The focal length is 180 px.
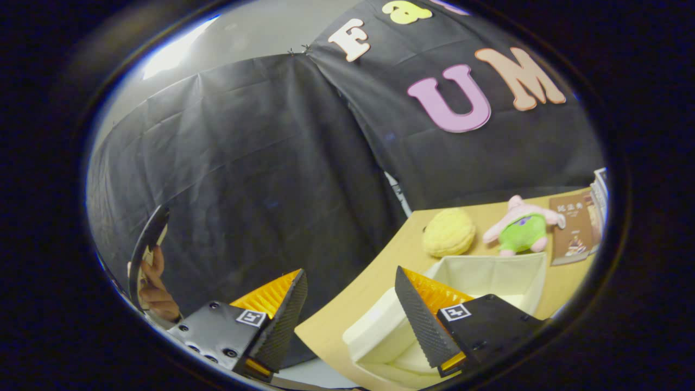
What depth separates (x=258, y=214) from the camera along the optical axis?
52.5cm

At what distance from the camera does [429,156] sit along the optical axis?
0.73 m

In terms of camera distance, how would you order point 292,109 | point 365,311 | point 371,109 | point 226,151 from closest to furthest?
point 365,311 < point 226,151 < point 292,109 < point 371,109

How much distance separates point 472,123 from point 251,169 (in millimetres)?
846

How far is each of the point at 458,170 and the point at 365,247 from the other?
56.1 centimetres

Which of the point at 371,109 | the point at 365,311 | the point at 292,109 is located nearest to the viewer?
the point at 365,311

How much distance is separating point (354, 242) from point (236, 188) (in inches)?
19.72

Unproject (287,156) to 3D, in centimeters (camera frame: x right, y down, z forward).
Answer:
(-23.7, -19.2, 60.7)

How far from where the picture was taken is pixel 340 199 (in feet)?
2.29

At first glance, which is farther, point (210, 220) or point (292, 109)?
point (292, 109)

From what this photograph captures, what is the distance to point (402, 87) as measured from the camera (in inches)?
24.22

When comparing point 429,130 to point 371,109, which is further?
point 371,109

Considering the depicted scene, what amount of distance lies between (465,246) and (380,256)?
317 mm

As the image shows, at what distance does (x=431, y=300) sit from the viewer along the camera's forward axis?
0.08 metres

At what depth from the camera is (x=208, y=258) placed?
40.3 centimetres

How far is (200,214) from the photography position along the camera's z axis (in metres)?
0.41

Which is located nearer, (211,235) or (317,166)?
(211,235)

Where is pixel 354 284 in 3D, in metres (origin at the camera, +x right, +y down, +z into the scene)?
(0.008, 0.313, 0.537)

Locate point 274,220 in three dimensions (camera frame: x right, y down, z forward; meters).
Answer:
(-0.257, 0.068, 0.551)

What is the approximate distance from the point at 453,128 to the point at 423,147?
0.18 metres

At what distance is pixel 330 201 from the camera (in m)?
0.67

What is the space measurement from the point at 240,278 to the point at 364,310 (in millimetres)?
404

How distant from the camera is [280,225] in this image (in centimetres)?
55.9
